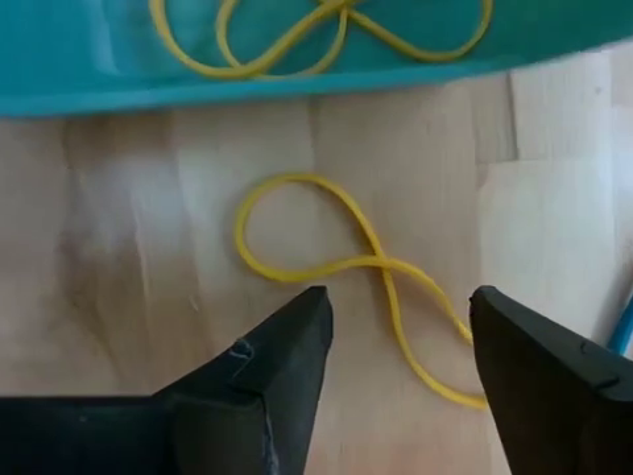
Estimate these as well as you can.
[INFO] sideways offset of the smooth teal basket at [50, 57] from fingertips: left by 79 mm
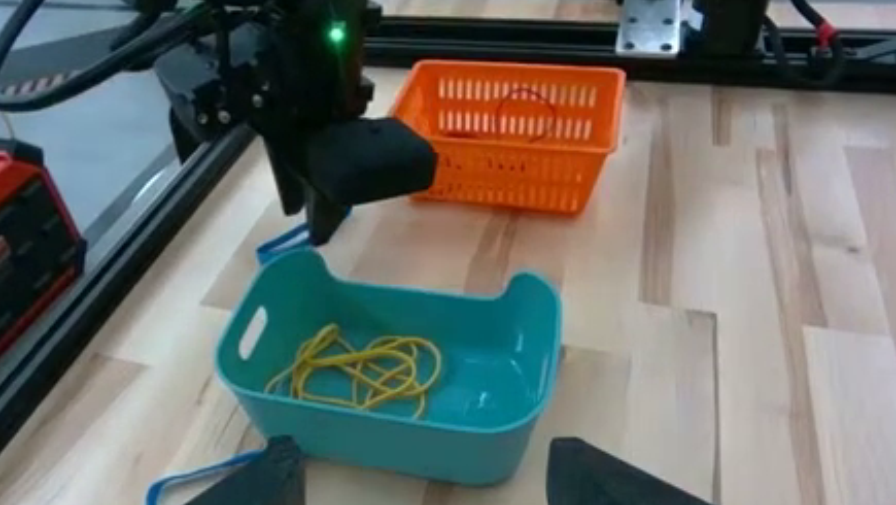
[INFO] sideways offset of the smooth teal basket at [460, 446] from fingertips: right by 28 mm
